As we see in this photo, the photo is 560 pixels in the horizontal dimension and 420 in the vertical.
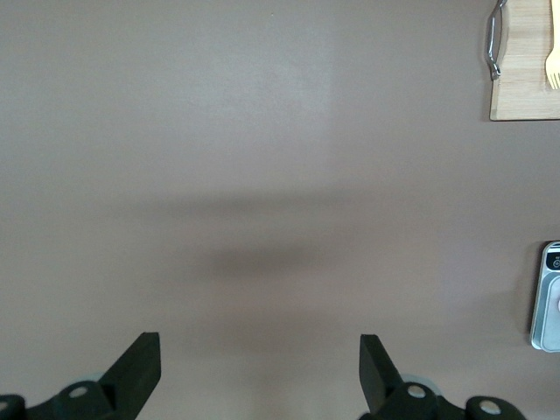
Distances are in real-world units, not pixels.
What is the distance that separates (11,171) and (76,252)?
0.482 ft

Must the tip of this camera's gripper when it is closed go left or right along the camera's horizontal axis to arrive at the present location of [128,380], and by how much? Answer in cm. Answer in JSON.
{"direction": "left", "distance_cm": 4.4}

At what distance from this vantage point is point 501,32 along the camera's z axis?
19.25 inches

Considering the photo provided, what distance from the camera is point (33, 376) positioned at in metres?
0.565

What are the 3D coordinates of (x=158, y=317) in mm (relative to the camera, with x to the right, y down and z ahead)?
(-204, 170, 556)

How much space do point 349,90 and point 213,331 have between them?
440mm

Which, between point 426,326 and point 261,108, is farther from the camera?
point 426,326

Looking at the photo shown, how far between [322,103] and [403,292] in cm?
34.1

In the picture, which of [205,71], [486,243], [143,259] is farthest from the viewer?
[486,243]

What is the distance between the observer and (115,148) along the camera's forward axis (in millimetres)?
493

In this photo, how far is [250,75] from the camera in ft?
1.585

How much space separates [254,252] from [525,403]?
604mm

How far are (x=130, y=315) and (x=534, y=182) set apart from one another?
0.694m

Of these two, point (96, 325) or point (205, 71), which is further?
point (96, 325)

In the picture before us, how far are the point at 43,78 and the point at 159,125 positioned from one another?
166 mm

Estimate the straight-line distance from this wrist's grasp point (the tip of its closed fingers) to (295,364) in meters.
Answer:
0.475

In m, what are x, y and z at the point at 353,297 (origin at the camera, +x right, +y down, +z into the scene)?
(0.120, 0.142, 0.572)

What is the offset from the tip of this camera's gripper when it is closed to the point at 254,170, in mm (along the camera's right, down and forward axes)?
(-33, -128, 349)

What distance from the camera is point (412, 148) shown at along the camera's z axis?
1.715 feet

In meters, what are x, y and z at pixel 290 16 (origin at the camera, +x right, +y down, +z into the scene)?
(0.010, -0.275, 0.469)

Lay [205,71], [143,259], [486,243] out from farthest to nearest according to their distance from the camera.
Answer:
[486,243] > [143,259] > [205,71]

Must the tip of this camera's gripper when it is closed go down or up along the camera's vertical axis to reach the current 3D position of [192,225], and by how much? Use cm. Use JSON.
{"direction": "up", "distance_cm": 4.4}

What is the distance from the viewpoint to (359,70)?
0.492 m

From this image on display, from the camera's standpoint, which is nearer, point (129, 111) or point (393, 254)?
point (129, 111)

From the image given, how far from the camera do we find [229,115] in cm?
49.4

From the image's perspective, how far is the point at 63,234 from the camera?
1.690 ft

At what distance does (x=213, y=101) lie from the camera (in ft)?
1.600
